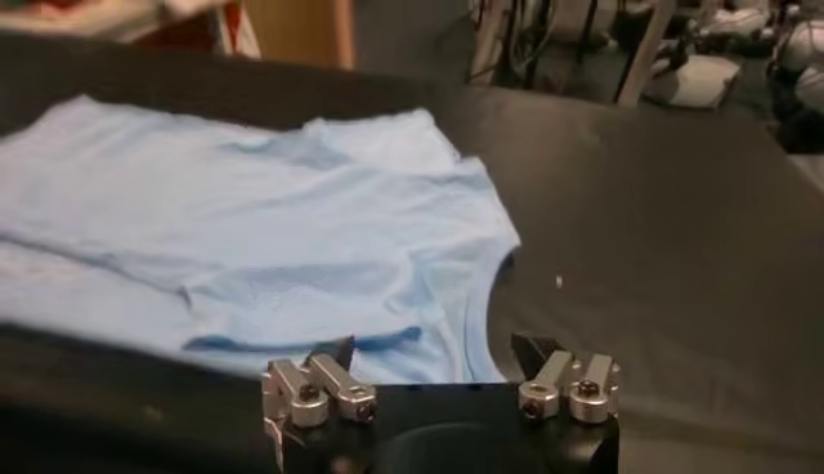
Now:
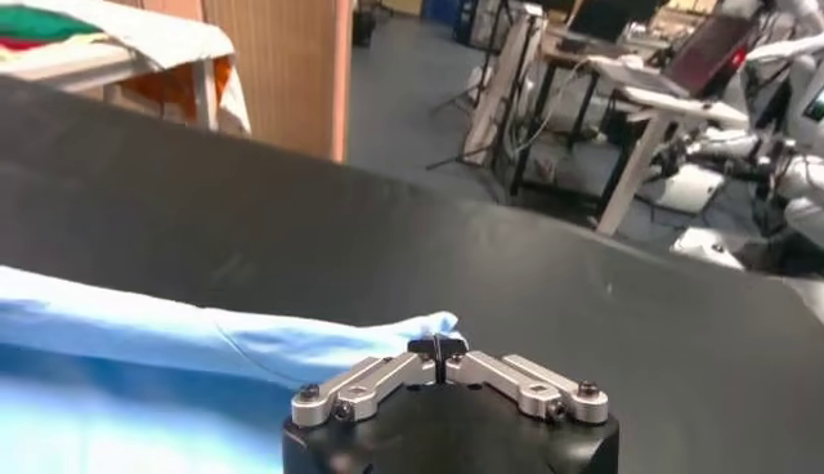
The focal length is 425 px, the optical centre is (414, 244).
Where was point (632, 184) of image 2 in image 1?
[639, 81]
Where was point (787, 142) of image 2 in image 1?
[790, 8]
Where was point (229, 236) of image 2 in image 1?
[289, 129]
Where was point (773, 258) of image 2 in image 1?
[786, 139]
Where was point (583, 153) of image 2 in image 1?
[594, 65]
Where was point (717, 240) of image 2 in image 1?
hidden
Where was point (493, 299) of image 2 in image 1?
[502, 152]
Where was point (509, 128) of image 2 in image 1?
[514, 44]
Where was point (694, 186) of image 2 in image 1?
[709, 81]
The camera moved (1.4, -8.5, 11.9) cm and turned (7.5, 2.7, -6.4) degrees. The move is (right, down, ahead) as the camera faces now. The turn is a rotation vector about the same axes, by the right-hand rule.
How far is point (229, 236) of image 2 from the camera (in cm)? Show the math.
In image 1: (289, 129)
Lens distortion: small
Corrected for the turn = (289, 129) rotated by (-7.5, -2.7, 6.4) degrees = (281, 172)
Disparity in y = 172 - 236 = -64 px
Pixels from centre = 172 - 244 = -72 px
Depth = (focal length * move down - pixels from centre * move ahead) / disparity = (425 * (-8.5) - (-72) * 11.9) / (-64) = (-3612.5 - (-856.8)) / (-64) = -2755.7 / (-64) = 43.1 cm
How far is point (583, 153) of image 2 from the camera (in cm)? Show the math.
In image 1: (594, 65)
Lens distortion: small
Corrected for the turn = (594, 65) rotated by (-7.5, -2.7, 6.4) degrees = (579, 148)
Disparity in y = 148 - 153 = -5 px, too small to triangulate
Depth ~ 308.8 cm
